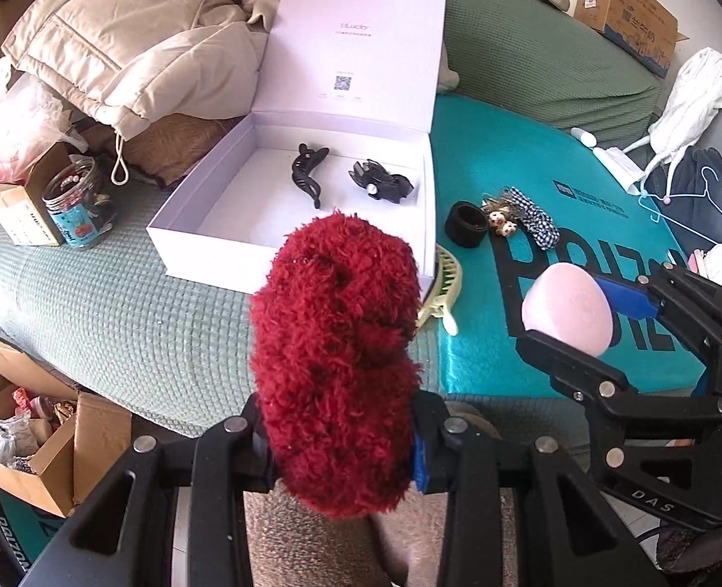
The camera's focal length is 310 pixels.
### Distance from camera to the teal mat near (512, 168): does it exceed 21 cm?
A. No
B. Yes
B. Yes

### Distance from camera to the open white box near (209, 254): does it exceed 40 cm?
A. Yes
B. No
B. No

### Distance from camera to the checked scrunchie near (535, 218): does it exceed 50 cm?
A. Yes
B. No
B. No

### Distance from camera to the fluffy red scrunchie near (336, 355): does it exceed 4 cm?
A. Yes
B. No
A. Yes

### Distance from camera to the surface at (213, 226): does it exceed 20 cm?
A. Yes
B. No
A. Yes

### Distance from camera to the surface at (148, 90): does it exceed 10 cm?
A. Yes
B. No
A. Yes

